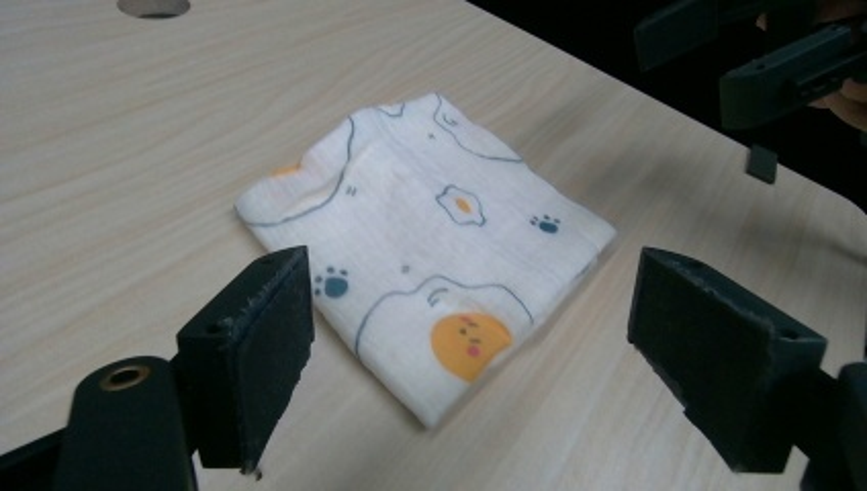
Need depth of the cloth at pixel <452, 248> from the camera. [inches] ~8.5 in.
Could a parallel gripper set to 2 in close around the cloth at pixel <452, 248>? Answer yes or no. No.
